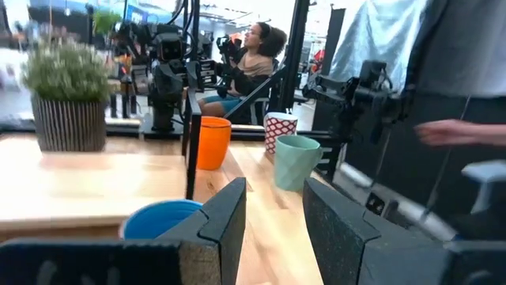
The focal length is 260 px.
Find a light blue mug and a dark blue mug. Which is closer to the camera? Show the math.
Light blue mug: pixel (299, 151), depth ≈ 49.1 cm
Dark blue mug: pixel (155, 218), depth ≈ 24.9 cm
Compare the depths: 24.9 < 49.1
Closer: dark blue mug
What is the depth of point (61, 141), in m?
0.539
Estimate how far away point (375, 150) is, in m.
2.084
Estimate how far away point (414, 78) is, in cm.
175.0
